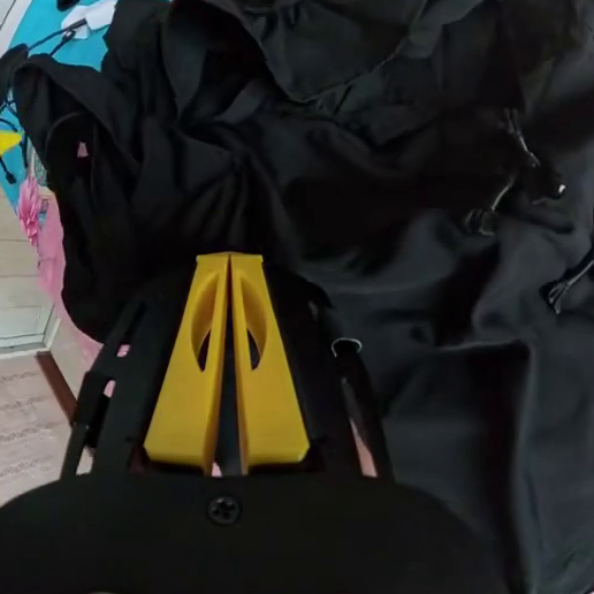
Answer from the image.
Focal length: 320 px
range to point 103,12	11 inches
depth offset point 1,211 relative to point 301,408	29 inches
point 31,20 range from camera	14 inches
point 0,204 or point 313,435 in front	point 313,435
